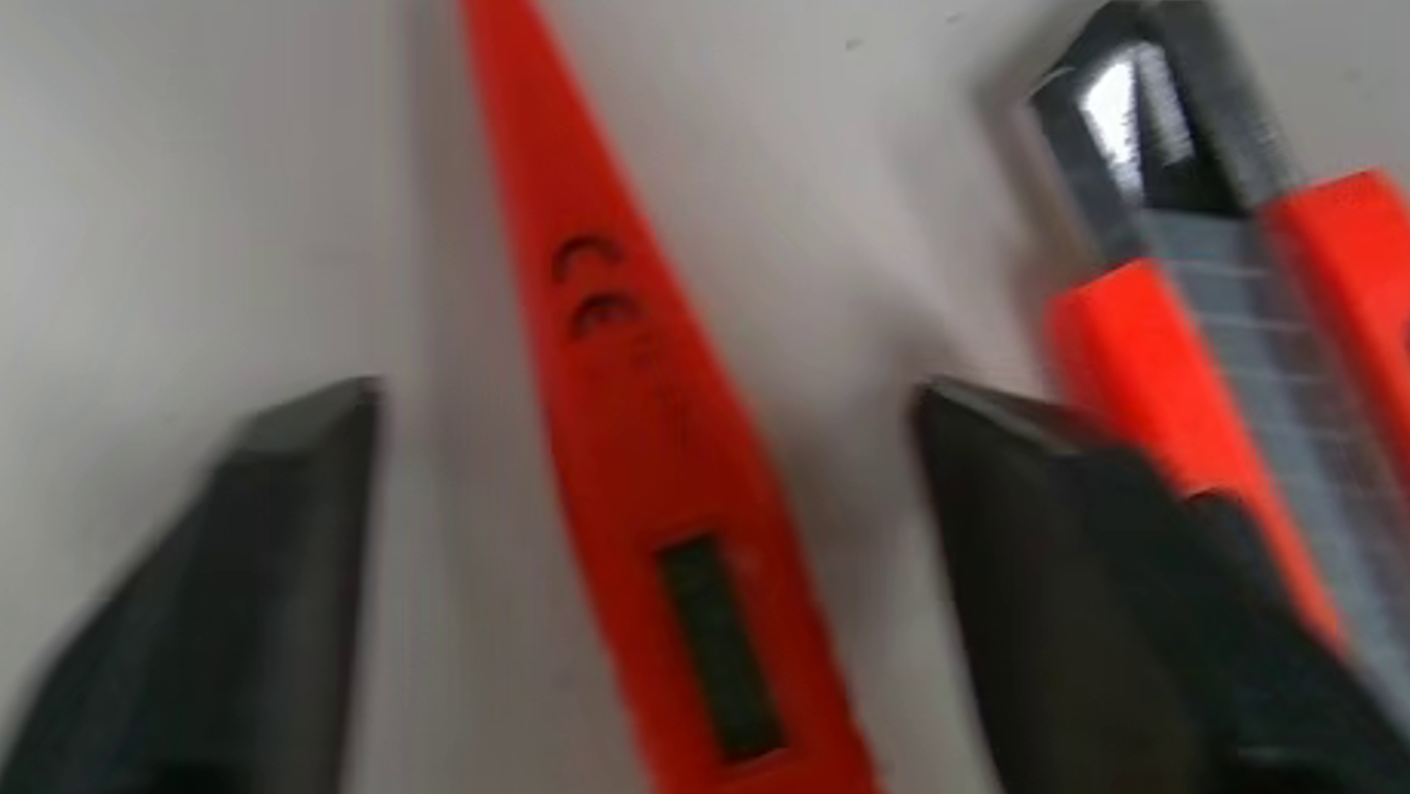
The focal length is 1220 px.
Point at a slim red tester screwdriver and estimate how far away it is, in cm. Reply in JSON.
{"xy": [648, 513], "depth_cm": 9.5}
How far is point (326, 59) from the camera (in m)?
0.108
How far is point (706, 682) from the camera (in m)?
0.092
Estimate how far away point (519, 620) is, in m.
0.102
